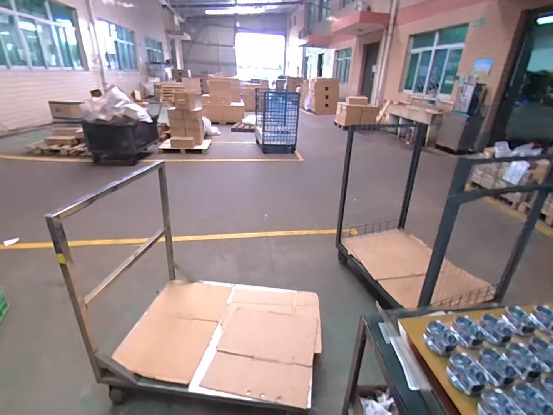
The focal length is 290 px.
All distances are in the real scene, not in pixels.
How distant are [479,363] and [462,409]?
11.4cm

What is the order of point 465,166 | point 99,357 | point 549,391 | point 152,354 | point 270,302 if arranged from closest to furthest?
point 549,391
point 465,166
point 99,357
point 152,354
point 270,302

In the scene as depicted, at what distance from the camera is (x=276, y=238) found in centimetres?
261.6

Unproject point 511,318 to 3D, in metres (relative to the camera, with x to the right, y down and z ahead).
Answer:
(0.641, 0.306, 0.752)

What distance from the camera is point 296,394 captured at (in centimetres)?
124.7

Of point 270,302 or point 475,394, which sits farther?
point 270,302

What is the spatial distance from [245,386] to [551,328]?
113.1cm

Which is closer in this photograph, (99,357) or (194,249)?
(99,357)

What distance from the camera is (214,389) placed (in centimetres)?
125.7

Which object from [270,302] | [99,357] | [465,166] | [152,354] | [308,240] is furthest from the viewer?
[308,240]

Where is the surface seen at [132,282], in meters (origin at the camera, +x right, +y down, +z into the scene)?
(-1.009, 0.546, 2.105)

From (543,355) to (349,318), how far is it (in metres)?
1.152

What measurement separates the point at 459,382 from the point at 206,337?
48.74 inches

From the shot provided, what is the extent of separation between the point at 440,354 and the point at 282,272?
1.594 m

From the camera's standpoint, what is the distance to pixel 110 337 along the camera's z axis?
1.938 meters

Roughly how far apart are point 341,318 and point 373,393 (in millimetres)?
760

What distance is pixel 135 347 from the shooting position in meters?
1.428

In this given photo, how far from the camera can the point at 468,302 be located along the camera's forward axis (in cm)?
157.0

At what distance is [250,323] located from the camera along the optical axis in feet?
5.191

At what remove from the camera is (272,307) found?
1700 millimetres

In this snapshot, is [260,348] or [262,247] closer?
[260,348]

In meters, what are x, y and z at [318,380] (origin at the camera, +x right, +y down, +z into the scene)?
(0.212, 0.879, 1.436)

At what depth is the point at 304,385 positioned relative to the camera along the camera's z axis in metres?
1.277
